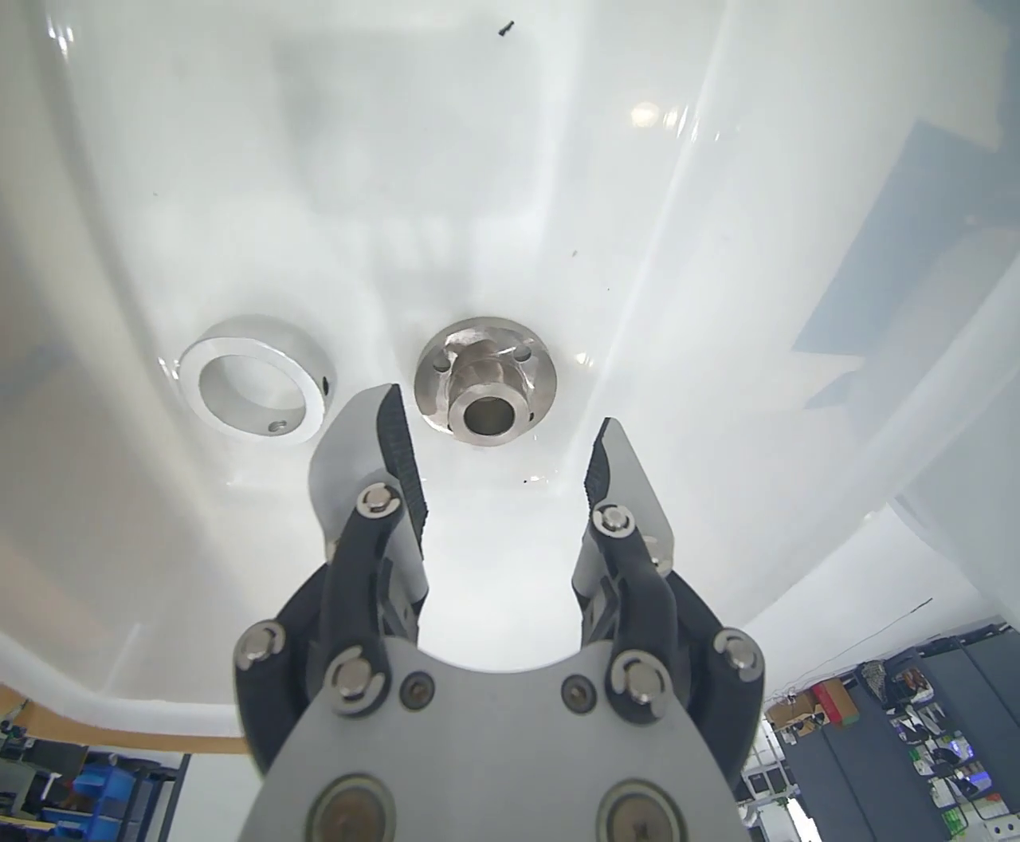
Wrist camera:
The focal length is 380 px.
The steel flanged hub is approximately 5 centimetres in width.
